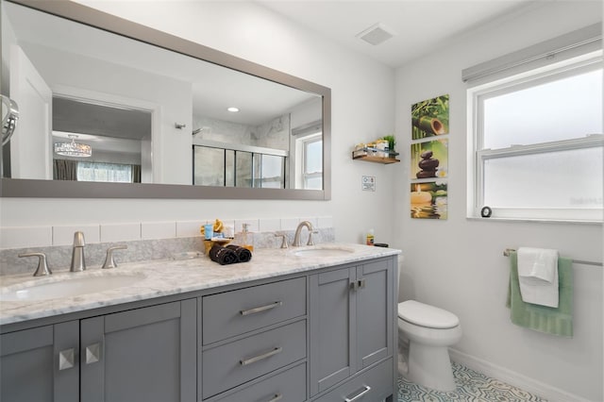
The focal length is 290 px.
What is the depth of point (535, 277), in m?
1.75
